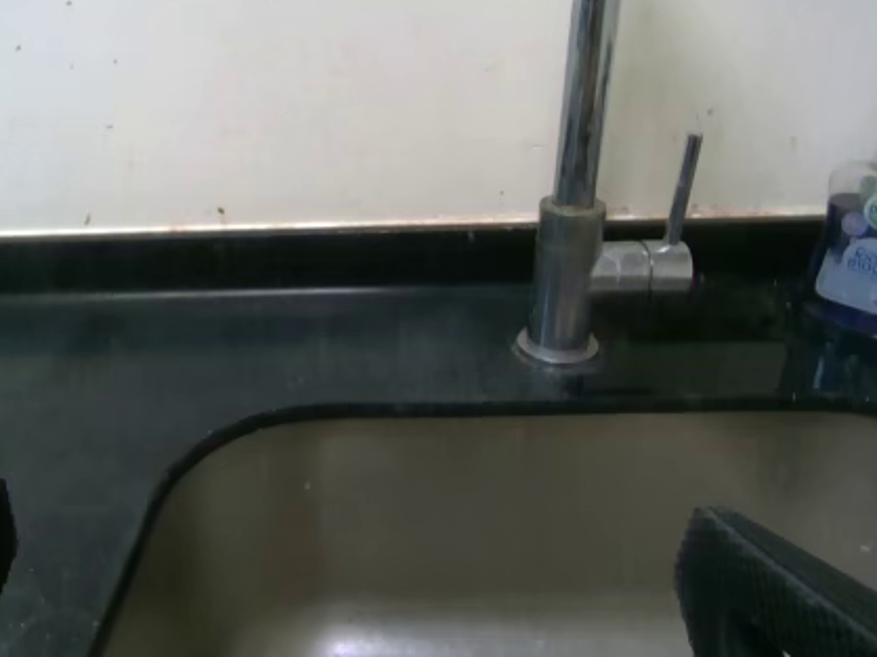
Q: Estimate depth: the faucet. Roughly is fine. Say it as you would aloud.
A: Three hundred eighty-seven millimetres
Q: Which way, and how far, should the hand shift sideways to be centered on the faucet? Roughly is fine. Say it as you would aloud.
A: Right: one hundred twenty-nine millimetres
